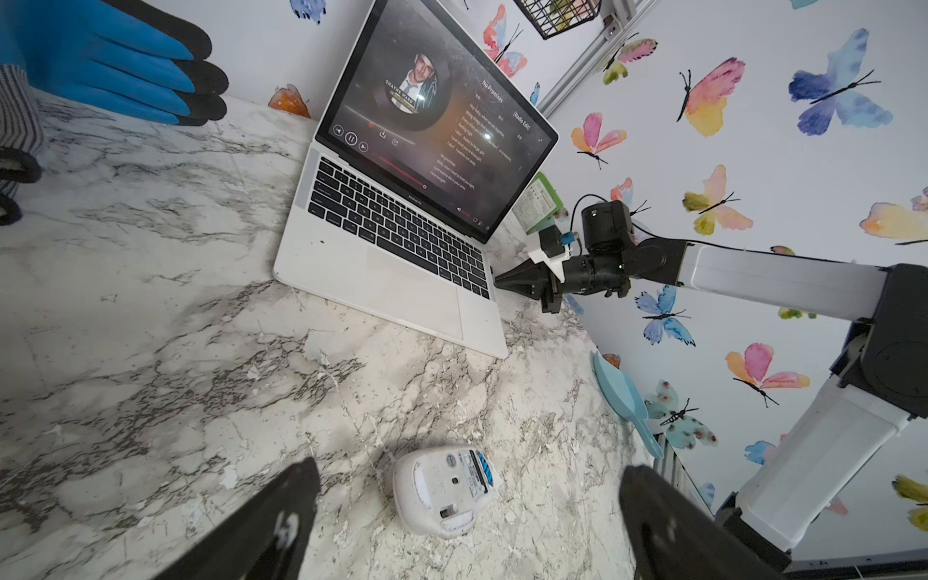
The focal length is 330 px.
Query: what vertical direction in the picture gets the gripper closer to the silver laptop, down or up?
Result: up
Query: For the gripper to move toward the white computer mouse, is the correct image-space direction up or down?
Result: down
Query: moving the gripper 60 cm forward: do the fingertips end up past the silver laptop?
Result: Yep
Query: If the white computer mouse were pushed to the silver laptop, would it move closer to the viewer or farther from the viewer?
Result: farther
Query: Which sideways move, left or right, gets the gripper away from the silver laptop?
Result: right
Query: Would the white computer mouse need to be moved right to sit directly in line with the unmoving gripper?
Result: Yep
